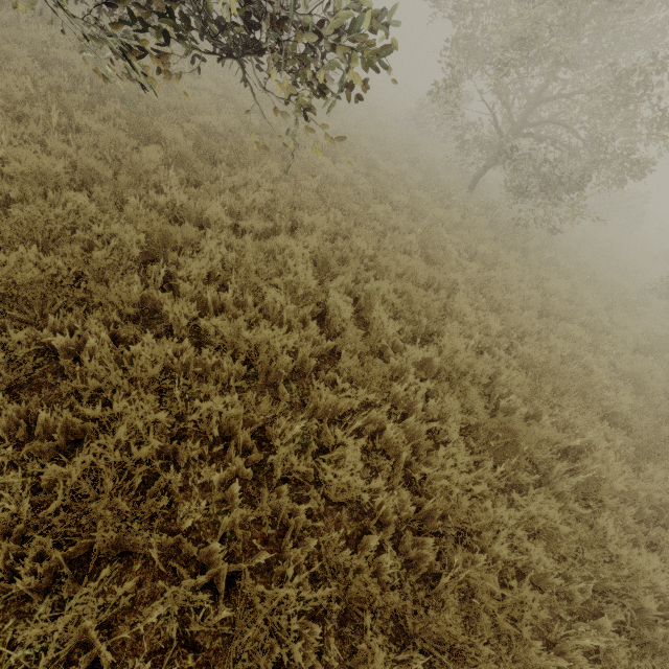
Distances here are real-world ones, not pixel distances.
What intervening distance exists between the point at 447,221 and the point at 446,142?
591 inches

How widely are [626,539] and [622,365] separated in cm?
444

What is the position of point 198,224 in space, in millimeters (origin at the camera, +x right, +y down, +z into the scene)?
(-2321, -1876, 5691)

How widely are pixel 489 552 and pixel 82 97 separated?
393 inches

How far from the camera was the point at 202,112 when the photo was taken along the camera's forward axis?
27.7 feet

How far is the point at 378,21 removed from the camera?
3.57 metres

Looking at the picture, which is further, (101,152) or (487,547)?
(101,152)

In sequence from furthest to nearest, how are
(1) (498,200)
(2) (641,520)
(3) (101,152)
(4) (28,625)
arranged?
(1) (498,200)
(3) (101,152)
(2) (641,520)
(4) (28,625)

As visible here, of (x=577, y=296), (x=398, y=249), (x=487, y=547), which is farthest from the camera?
(x=577, y=296)

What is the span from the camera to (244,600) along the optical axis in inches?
96.3

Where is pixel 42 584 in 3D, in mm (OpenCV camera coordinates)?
(-1807, 1548, 2068)

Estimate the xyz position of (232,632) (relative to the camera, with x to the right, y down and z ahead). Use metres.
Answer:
(-0.65, 1.91, 2.14)

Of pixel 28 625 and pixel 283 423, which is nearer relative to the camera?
pixel 28 625

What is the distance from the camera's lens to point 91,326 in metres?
3.23

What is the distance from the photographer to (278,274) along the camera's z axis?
492 cm

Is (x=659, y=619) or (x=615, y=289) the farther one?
(x=615, y=289)

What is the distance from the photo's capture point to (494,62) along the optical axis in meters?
9.10

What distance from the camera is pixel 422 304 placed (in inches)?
218

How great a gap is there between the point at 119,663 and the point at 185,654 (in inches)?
14.7

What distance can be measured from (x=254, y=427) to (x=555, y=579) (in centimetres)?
317

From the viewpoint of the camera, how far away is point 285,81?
12.6 feet

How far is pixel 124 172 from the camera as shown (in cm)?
518

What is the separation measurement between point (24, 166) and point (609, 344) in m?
11.5
